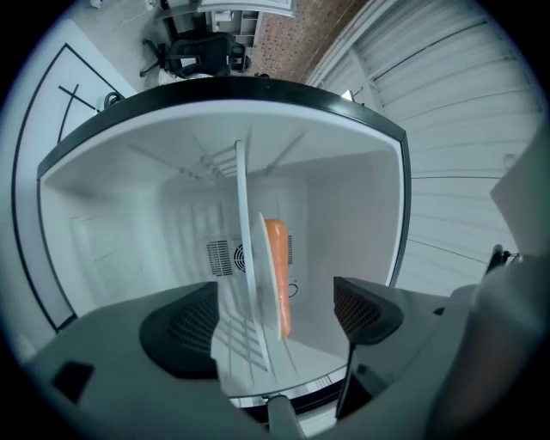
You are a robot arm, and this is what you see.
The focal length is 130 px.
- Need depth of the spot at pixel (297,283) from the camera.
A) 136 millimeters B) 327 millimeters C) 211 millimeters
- B) 327 millimeters
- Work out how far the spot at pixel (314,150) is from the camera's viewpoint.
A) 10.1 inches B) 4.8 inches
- B) 4.8 inches
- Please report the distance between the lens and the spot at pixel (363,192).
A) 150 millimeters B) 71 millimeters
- A) 150 millimeters
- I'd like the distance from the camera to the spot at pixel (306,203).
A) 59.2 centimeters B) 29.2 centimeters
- B) 29.2 centimeters
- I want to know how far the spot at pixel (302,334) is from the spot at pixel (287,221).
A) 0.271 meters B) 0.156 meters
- A) 0.271 meters
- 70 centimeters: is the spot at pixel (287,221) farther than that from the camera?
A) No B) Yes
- A) No
